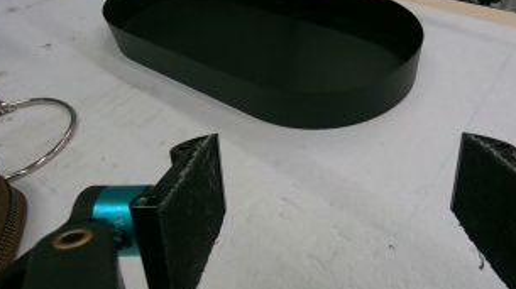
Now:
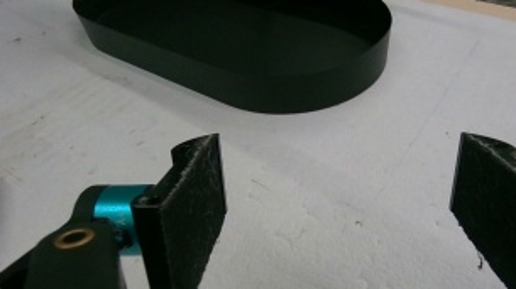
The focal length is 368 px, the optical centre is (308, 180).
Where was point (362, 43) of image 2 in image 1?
[394, 57]
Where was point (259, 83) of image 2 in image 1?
[290, 99]
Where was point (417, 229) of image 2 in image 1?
[451, 255]
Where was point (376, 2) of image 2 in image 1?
[406, 15]
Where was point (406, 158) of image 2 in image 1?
[439, 179]
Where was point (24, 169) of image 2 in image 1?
[57, 180]
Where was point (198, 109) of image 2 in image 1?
[227, 121]
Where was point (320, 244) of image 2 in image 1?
[353, 268]
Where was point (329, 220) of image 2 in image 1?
[361, 243]
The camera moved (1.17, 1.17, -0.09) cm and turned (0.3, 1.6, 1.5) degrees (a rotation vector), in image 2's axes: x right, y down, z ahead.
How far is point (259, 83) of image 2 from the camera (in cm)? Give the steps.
In image 1: (290, 99)
Lens distortion: small
Without the rotation = (290, 99) rotated by (-0.3, -1.6, -1.5) degrees = (278, 102)
Shift in x = 278 - 259 = 19 px
Pixels from centre = 278 - 308 = -30 px
Depth = (focal length × move right - pixels from centre × move ahead) / shift = (368 × 1.17 - (-30) × (-0.09)) / 19 = (430.56 - 2.7) / 19 = 427.86 / 19 = 22.5 cm
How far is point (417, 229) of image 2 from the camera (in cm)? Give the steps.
In image 1: (451, 255)
Lens distortion: small
Without the rotation = (451, 255) rotated by (-0.3, -1.6, -1.5) degrees = (441, 253)
Shift in x = 441 - 417 = 24 px
Pixels from centre = 441 - 308 = 133 px
Depth = (focal length × move right - pixels from centre × move ahead) / shift = (368 × 1.17 - 133 × (-0.09)) / 24 = (430.56 - (-11.97)) / 24 = 442.53 / 24 = 18.4 cm
